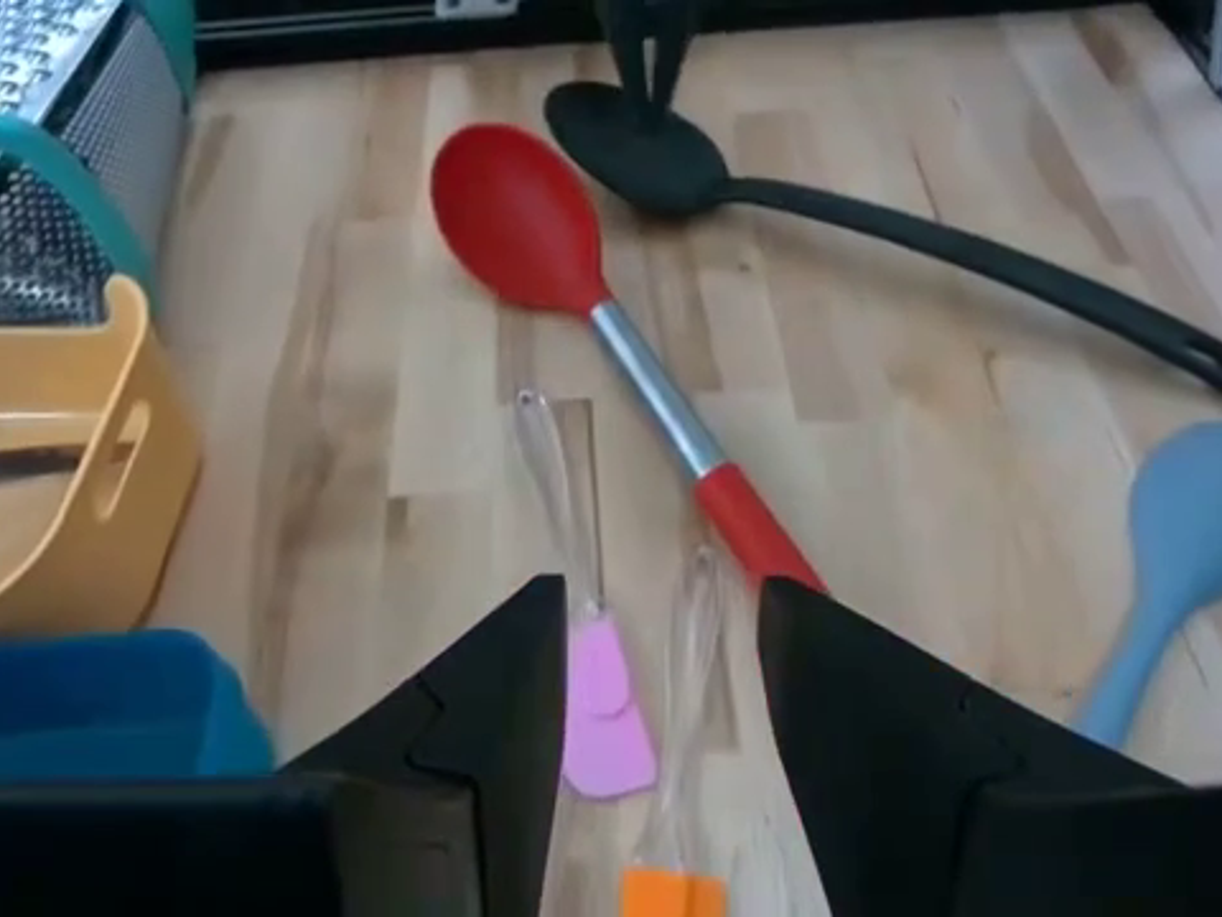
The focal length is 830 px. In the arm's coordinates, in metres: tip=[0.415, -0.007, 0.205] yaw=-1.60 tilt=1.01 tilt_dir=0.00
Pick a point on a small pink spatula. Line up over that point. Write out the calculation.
Small pink spatula: at (609, 760)
Where the gripper would land: (657, 893)
Offset right in the picture ≈ -0.014 m
Offset up in the picture ≈ 0.042 m
Picture right, in the arm's axes = (cos(yaw), sin(yaw)) = (cos(-1.60), sin(-1.60)) = (-0.029, -1.000)
Picture up, in the arm's axes = (-sin(yaw), cos(yaw)) = (1.000, -0.029)
Move = offset right × picture right + offset up × picture up = -0.014 × (-0.029, -1.000) + 0.042 × (1.000, -0.029) = (0.042, 0.013) m
Goal = tip + move = (0.415, -0.007) + (0.042, 0.013) = (0.457, 0.006) m
Distance to move = √(0.042² + 0.013²) = 0.044 m
Lined up already (within 0.02 m)? 0.044 ≥ 0.02, so no
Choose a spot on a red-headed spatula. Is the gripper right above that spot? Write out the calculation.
Red-headed spatula: at (518, 220)
Where the gripper would land: (657, 893)
Offset right in the picture ≈ -0.053 m
Offset up in the picture ≈ 0.282 m
Picture right, in the arm's axes = (cos(yaw), sin(yaw)) = (cos(-1.60), sin(-1.60)) = (-0.029, -1.000)
Picture up, in the arm's axes = (-sin(yaw), cos(yaw)) = (1.000, -0.029)
Move = offset right × picture right + offset up × picture up = -0.053 × (-0.029, -1.000) + 0.282 × (1.000, -0.029) = (0.284, 0.045) m
Goal = tip + move = (0.415, -0.007) + (0.284, 0.045) = (0.699, 0.038) m
Distance to move = √(0.284² + 0.045²) = 0.288 m
Lined up (within 0.02 m)? 0.288 ≥ 0.02, so no
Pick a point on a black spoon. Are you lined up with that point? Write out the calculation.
Black spoon: at (653, 161)
Where the gripper would land: (657, 893)
Offset right in the picture ≈ 0.013 m
Offset up in the picture ≈ 0.320 m
Picture right, in the arm's axes = (cos(yaw), sin(yaw)) = (cos(-1.60), sin(-1.60)) = (-0.029, -1.000)
Picture up, in the arm's axes = (-sin(yaw), cos(yaw)) = (1.000, -0.029)
Move = offset right × picture right + offset up × picture up = 0.013 × (-0.029, -1.000) + 0.320 × (1.000, -0.029) = (0.320, -0.022) m
Goal = tip + move = (0.415, -0.007) + (0.320, -0.022) = (0.735, -0.029) m
Distance to move = √(0.320² + (-0.022)²) = 0.321 m
Lined up (within 0.02 m)? 0.321 ≥ 0.02, so no
